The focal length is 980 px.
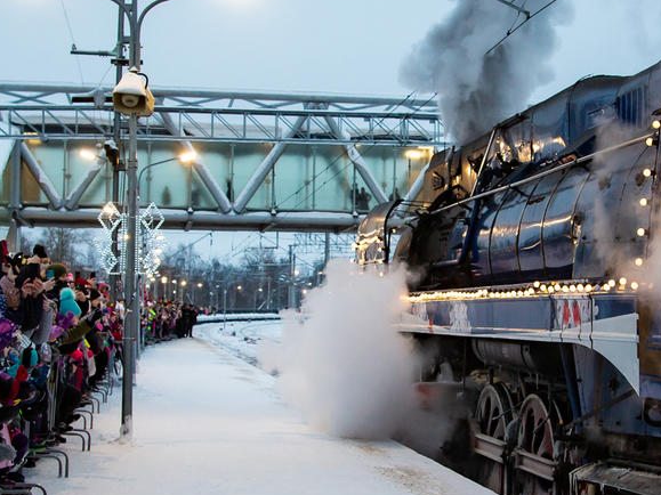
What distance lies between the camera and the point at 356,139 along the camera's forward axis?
34319mm

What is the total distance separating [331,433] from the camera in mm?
11319

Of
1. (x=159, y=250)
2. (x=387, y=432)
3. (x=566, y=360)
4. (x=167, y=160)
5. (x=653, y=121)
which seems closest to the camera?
(x=653, y=121)

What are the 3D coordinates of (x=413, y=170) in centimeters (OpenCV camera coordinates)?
(299, -269, 3468)

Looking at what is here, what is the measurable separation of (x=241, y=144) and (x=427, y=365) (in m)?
24.0

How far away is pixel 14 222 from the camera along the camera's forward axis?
3177cm

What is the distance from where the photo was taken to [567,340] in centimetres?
675

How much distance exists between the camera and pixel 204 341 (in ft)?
155

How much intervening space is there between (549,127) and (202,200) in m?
30.9

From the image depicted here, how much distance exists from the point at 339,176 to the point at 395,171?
2.15m

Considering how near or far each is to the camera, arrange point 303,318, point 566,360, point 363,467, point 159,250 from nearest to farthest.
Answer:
point 566,360
point 363,467
point 303,318
point 159,250

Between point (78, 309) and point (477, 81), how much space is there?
6.33 meters

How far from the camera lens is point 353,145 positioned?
112 ft

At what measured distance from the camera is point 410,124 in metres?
34.5

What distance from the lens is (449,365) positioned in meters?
11.3

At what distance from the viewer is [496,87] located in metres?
13.1

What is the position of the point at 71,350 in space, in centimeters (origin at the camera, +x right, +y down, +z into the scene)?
(-278, 113, 1069)

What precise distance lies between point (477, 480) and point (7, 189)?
26381 millimetres

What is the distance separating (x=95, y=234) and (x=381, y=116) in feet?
168

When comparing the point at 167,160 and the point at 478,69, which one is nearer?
the point at 478,69

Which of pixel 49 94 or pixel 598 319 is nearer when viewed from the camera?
pixel 598 319

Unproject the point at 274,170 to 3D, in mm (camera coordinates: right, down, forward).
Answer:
(-1931, -2699, 35283)
